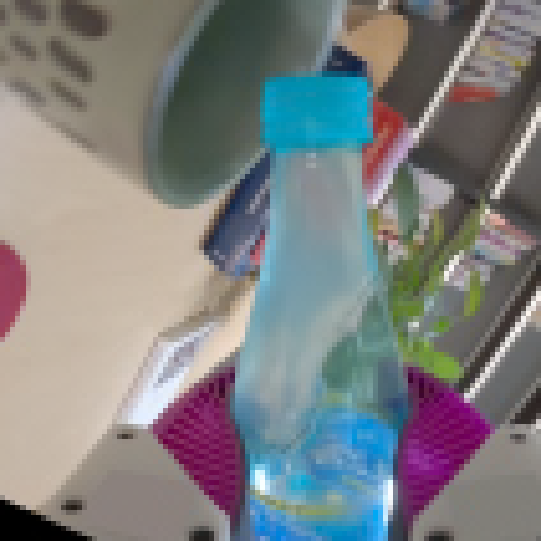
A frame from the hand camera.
Along the viewing direction, how far away is the point at (538, 324)? Answer: The depth of the point at (538, 324) is 1.79 meters.
How far does the point at (242, 181) sit from the point at (472, 370)? Answer: From the point at (472, 370) to the point at (242, 181) it is 1.88 meters.
Is the point at (415, 22) further back in the scene than the point at (242, 181)? Answer yes or no. Answer: yes
Tell me the distance from the camera to the point at (84, 119). Answer: Looking through the camera, the point at (84, 119) is about 0.10 meters away.
What depth does the camera see the point at (487, 364) at? Answer: The point at (487, 364) appears at a camera distance of 1.79 meters.
Going by depth from the camera, is the point at (472, 370) the nearer one relative to the point at (191, 293)? Answer yes or no. Answer: no
I want to know how far the point at (84, 119) is from the point at (415, 22). Answer: The actual distance between the point at (84, 119) and the point at (415, 22) is close to 2.22 meters.
